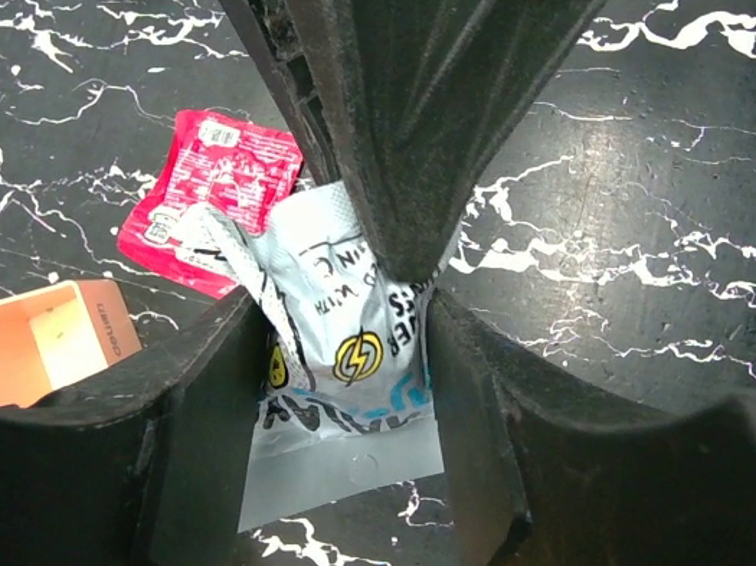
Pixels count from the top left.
To grasp the peach plastic organiser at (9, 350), the jaws have to slide left.
From the lens, the peach plastic organiser is about 12.5 in away.
The lateral offset of the red packet from the gripper fingertips is 2.7 in left.
Ignoring sideways offset, the red packet is ahead of the fingertips along the approach axis by 6.2 in.
